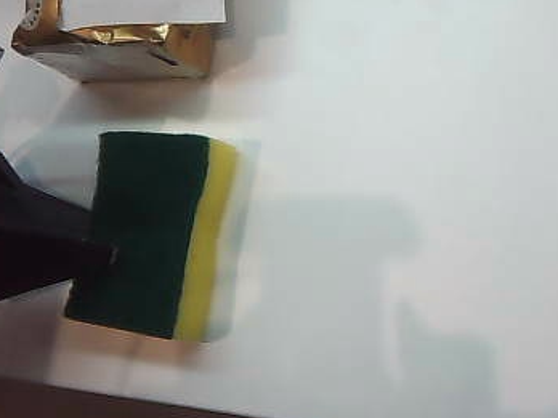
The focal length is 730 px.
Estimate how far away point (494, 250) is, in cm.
32.6
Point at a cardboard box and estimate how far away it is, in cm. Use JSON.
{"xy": [130, 50], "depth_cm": 38.0}
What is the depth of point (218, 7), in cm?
37.2
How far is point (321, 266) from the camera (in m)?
0.360
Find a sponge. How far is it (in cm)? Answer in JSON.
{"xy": [162, 183], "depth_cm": 37.8}
